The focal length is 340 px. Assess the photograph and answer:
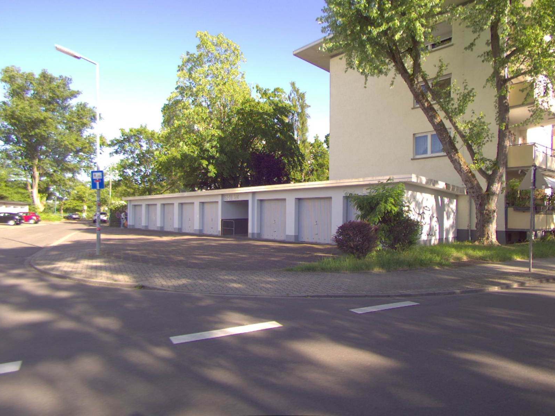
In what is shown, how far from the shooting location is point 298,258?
1031 cm

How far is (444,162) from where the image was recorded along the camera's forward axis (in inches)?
700

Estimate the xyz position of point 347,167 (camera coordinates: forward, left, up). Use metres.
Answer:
(22.16, -4.54, 2.51)

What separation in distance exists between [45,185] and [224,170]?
4553cm

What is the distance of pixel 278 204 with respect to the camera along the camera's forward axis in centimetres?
1852

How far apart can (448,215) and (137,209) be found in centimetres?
2606

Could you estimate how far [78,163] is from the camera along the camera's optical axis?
6160 cm

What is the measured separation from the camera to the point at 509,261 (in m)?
11.1

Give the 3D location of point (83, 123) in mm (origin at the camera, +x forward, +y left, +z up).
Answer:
(59723, 33595, 14036)

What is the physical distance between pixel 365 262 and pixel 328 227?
6.95m

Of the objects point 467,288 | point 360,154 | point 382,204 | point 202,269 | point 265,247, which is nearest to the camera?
point 467,288

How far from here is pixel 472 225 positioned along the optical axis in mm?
14847

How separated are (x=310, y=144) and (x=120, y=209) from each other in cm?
3009

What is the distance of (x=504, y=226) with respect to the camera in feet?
52.5

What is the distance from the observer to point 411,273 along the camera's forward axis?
8735 millimetres

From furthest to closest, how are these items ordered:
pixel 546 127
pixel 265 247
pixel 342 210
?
1. pixel 546 127
2. pixel 342 210
3. pixel 265 247

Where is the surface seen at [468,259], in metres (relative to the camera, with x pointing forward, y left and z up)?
(11.70, -6.62, -1.71)

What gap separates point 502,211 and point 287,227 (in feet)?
33.7

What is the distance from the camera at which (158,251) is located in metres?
12.1

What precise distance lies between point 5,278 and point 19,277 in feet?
0.82

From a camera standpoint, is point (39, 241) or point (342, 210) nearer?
point (342, 210)

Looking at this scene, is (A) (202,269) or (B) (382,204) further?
(B) (382,204)

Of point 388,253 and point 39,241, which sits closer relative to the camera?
point 388,253
